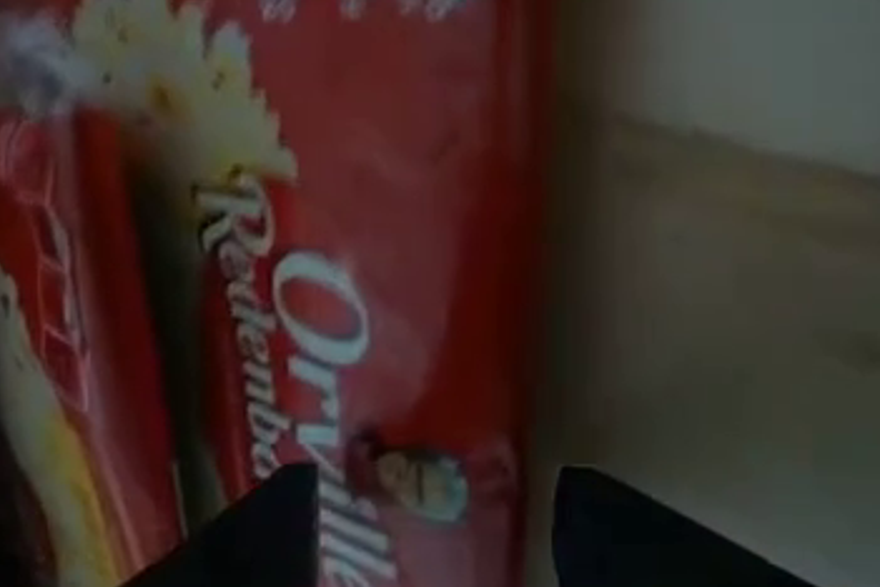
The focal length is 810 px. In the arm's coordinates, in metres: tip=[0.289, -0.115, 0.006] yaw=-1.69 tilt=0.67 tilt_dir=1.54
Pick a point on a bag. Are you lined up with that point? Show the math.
Bag: at (307, 36)
Going straight down, the gripper lands at: (466, 490)
Gap right in the image ≈ -0.024 m
Gap up in the image ≈ 0.059 m
Image right, in the arm's axes = (cos(yaw), sin(yaw)) = (cos(-1.69), sin(-1.69)) = (-0.119, -0.993)
Image up, in the arm's axes = (-sin(yaw), cos(yaw)) = (0.993, -0.119)
Move = gap right · image right + gap up · image up = -0.024 · (-0.119, -0.993) + 0.059 · (0.993, -0.119) = (0.061, 0.017) m
Goal = tip + move = (0.289, -0.115) + (0.061, 0.017) = (0.350, -0.098) m
Distance to move = √(0.061² + 0.017²) = 0.063 m
Lined up (within 0.02 m)? 0.063 ≥ 0.02, so no
